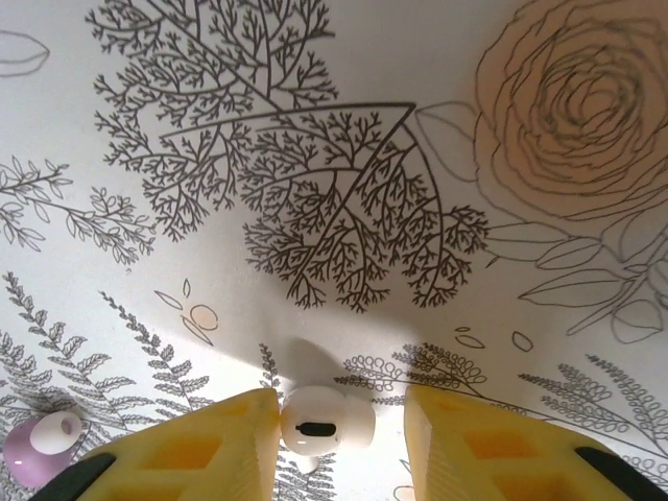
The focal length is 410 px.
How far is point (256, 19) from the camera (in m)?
0.069
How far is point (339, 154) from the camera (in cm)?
7.6
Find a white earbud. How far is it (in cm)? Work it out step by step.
Pixel: (56, 432)
Edges: (41, 418), (70, 447)
Size in pixels = √((70 - 41)² + (447 - 418)²) = 41 px
True size ≈ 1.2 cm
Depth = focal length × true size / size in pixels = 410 × 1.2 / 41 = 12.0 cm
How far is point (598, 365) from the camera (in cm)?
8.2
